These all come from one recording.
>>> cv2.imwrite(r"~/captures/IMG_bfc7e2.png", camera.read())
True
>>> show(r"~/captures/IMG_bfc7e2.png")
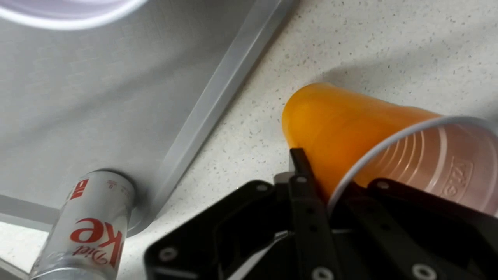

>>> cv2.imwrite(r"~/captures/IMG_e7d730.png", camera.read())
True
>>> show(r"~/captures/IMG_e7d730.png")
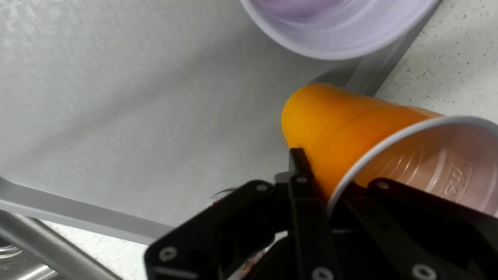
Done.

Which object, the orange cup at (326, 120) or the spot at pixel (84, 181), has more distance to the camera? spot at pixel (84, 181)
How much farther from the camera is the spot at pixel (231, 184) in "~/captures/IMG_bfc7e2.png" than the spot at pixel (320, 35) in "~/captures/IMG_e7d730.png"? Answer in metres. 0.185
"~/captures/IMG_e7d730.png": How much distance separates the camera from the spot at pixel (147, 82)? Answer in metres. 0.232
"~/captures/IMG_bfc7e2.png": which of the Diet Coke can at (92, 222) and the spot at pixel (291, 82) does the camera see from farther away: spot at pixel (291, 82)
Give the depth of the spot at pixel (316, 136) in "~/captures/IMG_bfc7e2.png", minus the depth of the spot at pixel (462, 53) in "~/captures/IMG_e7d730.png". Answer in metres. -0.108
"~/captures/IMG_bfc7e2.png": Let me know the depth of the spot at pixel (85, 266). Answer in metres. 0.195
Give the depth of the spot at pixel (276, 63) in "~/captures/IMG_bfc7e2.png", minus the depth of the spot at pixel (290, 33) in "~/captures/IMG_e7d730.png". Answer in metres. 0.127
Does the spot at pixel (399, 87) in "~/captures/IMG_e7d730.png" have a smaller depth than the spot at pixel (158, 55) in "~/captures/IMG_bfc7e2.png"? No.
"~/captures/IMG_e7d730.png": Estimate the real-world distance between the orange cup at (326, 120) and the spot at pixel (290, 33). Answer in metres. 0.052
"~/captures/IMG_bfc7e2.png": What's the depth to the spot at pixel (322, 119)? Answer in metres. 0.155
